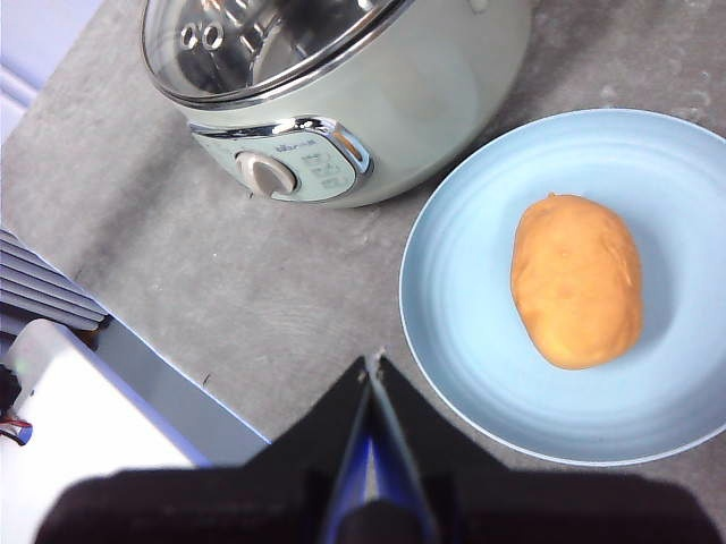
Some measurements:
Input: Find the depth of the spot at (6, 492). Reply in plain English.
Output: That's 436 millimetres.
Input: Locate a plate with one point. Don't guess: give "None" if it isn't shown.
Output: (465, 295)
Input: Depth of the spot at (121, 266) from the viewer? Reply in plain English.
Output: Its depth is about 484 millimetres.
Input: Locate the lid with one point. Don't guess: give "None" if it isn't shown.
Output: (262, 39)
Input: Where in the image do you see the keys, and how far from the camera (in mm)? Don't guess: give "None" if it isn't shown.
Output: None
